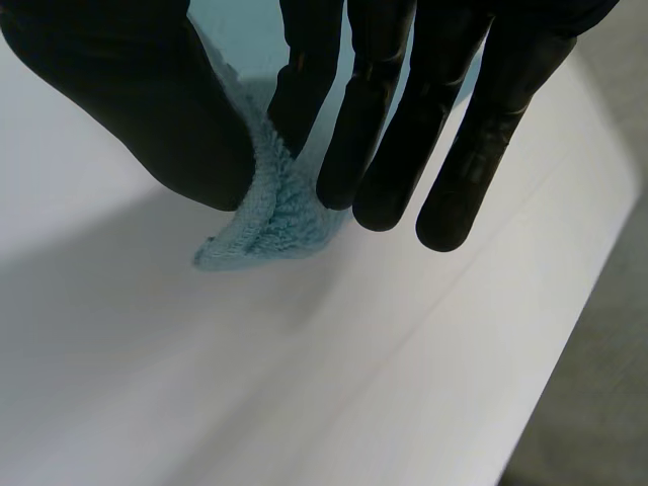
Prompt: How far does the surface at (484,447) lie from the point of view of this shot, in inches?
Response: 11.7 inches.

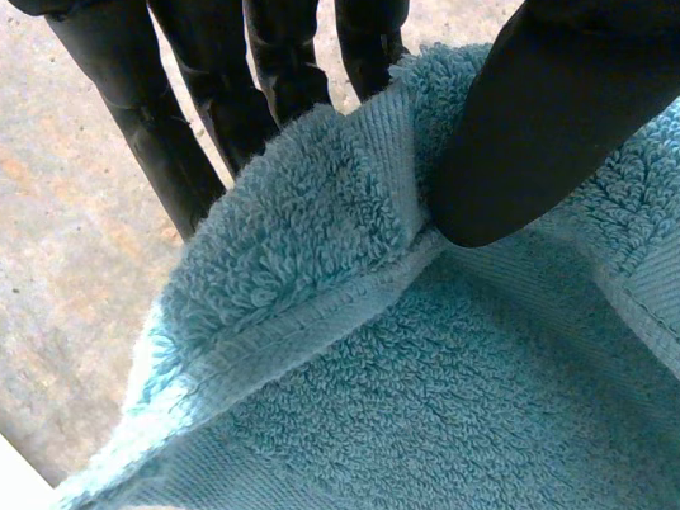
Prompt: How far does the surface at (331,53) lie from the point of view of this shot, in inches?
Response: 28.0 inches.

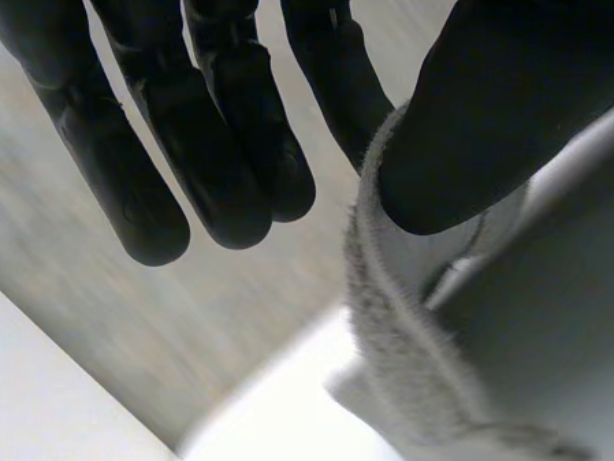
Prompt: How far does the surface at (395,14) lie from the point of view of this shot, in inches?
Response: 24.5 inches.

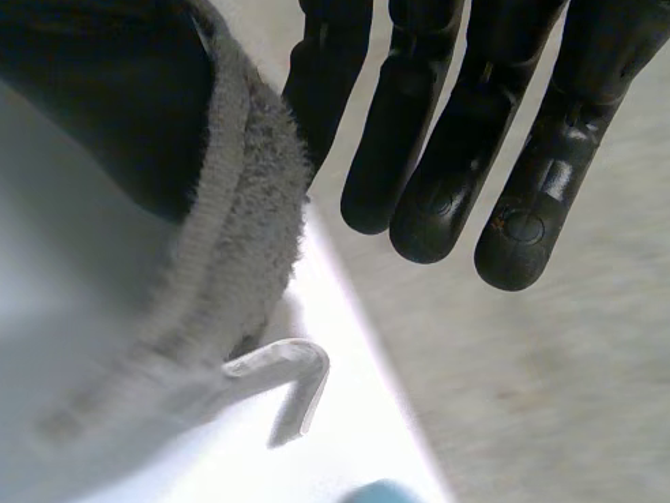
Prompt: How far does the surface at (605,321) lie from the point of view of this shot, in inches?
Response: 20.2 inches.

